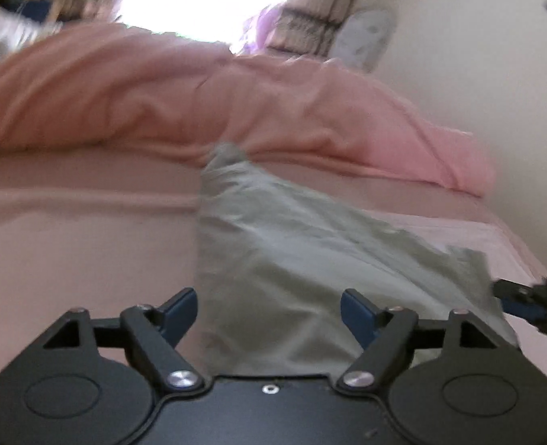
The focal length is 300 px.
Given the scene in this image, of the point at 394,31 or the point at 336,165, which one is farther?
the point at 394,31

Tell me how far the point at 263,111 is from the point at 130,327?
42.4 cm

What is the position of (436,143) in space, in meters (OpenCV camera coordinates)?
(0.370, -0.178, 0.587)

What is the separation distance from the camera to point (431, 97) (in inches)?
54.57

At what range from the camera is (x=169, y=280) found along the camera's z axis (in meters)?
0.233

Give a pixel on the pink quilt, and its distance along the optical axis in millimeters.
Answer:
(185, 95), 389 millimeters

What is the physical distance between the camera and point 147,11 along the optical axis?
1.876 m

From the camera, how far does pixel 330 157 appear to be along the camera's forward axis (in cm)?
49.3

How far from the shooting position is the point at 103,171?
1.066 ft

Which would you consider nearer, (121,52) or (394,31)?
(121,52)

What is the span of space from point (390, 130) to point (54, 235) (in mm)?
580

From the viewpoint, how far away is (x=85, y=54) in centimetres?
28.5

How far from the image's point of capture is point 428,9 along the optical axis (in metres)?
1.293

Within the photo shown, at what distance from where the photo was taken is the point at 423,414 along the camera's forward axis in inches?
1.76

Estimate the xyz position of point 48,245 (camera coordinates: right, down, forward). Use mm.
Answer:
(-193, 20, 202)

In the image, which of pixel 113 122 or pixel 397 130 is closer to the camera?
pixel 113 122

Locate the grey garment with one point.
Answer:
(296, 264)

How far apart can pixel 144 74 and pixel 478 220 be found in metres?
0.651

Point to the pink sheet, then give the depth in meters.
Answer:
(64,240), 0.217 meters

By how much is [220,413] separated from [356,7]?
236.8 cm
